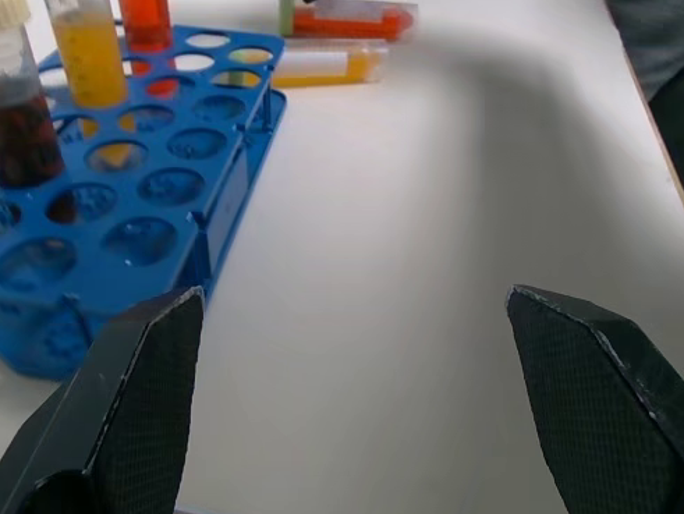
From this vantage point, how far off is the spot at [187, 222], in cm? 21 cm
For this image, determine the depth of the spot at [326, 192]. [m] 0.30 m
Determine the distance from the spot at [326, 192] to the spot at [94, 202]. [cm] 12 cm
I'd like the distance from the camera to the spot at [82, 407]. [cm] 6 cm
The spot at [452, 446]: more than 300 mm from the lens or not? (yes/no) no
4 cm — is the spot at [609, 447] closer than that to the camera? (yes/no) no
